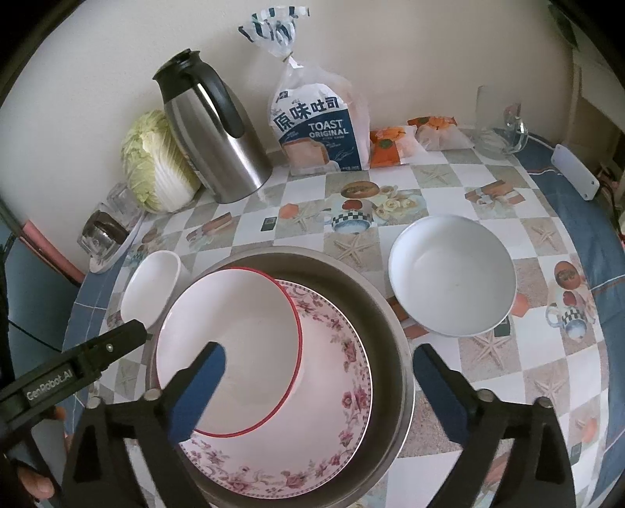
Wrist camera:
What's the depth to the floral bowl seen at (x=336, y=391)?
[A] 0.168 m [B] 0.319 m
[A] 0.168 m

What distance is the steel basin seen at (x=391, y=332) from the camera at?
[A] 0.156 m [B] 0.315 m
[A] 0.156 m

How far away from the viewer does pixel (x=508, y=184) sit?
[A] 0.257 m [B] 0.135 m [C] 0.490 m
[A] 0.257 m

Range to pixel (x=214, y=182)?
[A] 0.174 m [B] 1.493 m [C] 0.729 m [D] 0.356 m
[D] 0.356 m

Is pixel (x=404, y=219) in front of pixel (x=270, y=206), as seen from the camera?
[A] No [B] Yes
[B] Yes

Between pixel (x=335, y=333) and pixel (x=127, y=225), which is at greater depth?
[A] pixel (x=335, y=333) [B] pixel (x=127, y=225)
[B] pixel (x=127, y=225)

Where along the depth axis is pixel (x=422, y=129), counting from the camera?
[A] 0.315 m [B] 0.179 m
[A] 0.315 m

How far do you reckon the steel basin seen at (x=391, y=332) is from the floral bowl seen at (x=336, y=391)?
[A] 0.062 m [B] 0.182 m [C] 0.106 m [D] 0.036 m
[A] 0.062 m

